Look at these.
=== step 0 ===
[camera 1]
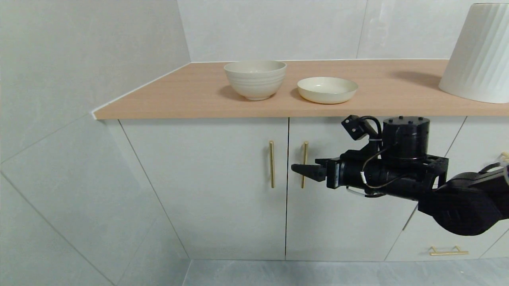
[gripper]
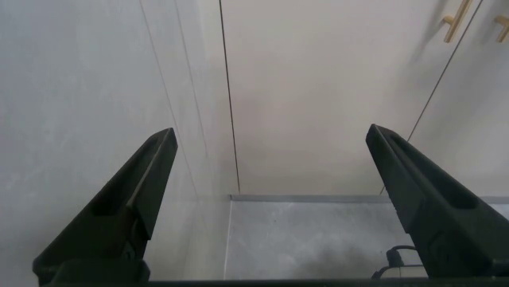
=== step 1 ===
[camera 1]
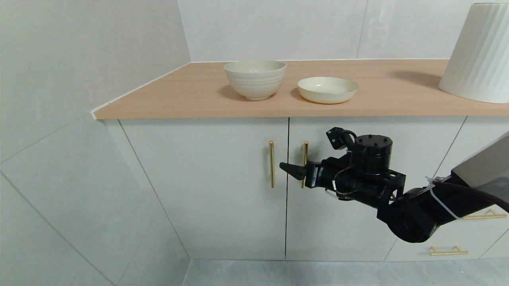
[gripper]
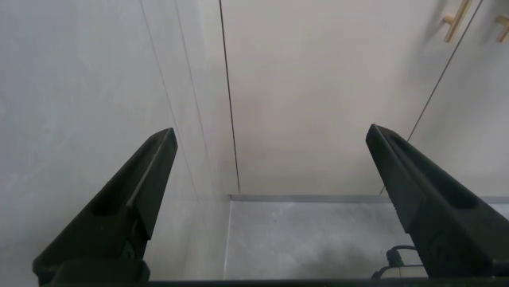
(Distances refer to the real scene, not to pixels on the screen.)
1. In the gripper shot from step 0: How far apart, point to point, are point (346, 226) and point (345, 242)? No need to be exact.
5 centimetres
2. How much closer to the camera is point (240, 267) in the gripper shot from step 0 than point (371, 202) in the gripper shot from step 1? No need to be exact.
13 centimetres
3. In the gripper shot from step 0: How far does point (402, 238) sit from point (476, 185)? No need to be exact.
26 centimetres
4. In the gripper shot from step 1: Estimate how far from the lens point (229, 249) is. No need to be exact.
74 centimetres
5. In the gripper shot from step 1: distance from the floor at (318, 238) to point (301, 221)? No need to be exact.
7 centimetres
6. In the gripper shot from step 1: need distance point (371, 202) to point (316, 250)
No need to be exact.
25 centimetres
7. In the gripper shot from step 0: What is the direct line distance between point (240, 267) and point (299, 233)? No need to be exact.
20 centimetres
